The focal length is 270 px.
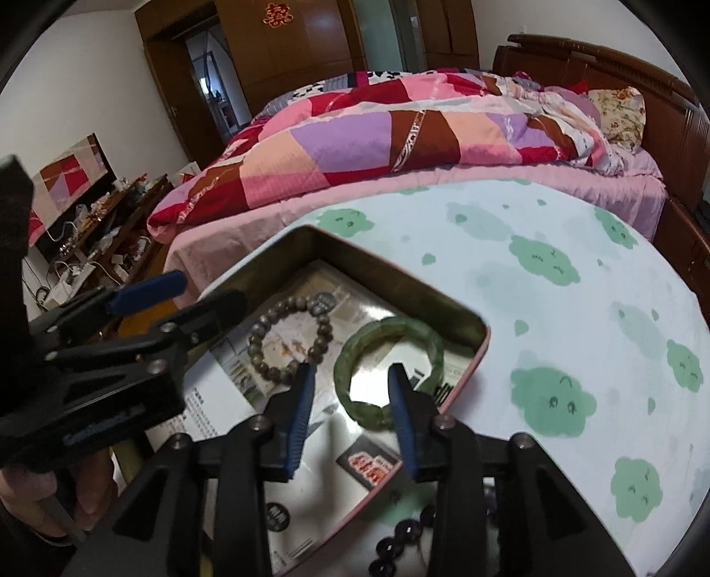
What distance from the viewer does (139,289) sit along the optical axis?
13.6cm

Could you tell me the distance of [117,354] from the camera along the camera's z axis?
7.3 centimetres

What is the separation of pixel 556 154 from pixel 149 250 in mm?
2248

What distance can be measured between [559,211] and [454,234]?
13.3 centimetres

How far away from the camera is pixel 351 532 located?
4.11 inches

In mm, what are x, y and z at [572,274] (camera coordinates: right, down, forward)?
(187, -24, 166)

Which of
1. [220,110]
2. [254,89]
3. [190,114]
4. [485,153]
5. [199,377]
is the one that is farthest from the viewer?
[220,110]

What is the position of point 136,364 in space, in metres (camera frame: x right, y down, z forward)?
(-0.069, 0.020, 0.068)

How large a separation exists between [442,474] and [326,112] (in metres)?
0.93

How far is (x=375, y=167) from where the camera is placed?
0.59m

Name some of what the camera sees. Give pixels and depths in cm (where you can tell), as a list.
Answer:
- green jade bangle [345, 370]
- open tin box [482, 331]: 12.6 cm
- brown bead bracelet [291, 340]
- patchwork quilt [400, 138]: 56.9 cm

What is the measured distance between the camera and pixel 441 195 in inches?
10.13

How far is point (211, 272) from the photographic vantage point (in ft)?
2.29

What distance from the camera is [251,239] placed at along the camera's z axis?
0.64 meters

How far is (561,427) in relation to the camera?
0.11 meters

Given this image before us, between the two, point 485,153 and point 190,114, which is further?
point 190,114

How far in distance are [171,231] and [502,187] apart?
0.84 m

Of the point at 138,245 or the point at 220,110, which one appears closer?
the point at 138,245
